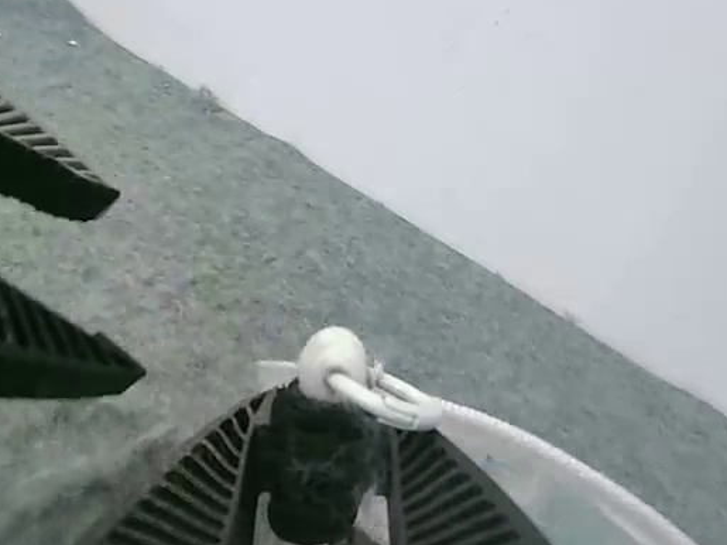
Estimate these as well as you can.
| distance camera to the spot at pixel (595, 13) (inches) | 17.0 |
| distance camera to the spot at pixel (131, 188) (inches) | 18.6 |
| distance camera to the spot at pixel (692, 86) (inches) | 16.2 |
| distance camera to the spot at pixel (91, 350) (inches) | 5.5 |
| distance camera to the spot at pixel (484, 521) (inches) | 3.6 |
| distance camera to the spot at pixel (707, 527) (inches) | 15.4 |
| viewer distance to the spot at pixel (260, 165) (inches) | 21.7 |
